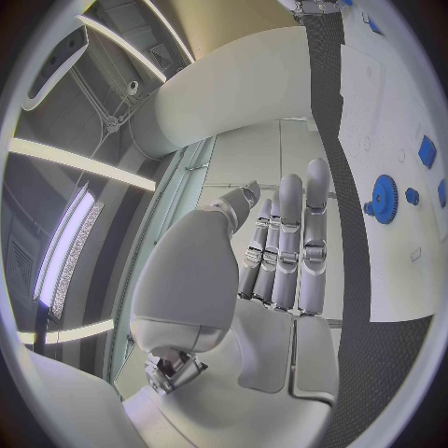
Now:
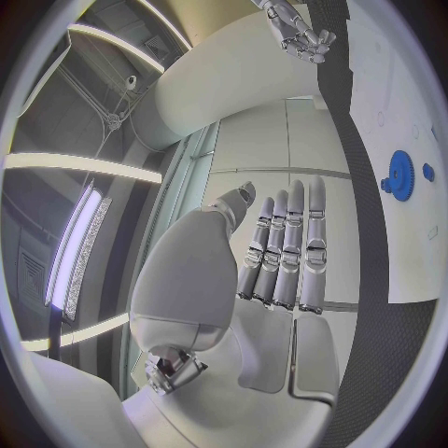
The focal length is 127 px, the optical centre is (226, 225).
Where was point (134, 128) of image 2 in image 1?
[132, 133]
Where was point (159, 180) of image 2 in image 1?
[152, 188]
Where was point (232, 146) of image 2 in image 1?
[227, 161]
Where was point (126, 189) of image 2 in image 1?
[119, 193]
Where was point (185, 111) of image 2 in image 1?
[183, 123]
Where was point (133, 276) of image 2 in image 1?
[120, 282]
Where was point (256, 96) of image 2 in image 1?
[252, 115]
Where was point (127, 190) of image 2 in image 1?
[120, 195]
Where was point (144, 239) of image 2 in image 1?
[134, 245]
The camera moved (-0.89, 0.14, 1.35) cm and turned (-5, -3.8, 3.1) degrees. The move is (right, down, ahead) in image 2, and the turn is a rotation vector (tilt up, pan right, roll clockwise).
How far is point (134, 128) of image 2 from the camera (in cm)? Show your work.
Same point in image 1: (132, 133)
Lens distortion: too large to triangulate
Estimated depth: about 130.8 cm
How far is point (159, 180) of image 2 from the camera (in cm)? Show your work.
Same point in image 1: (152, 188)
Lens distortion: too large to triangulate
Estimated depth: about 130.3 cm
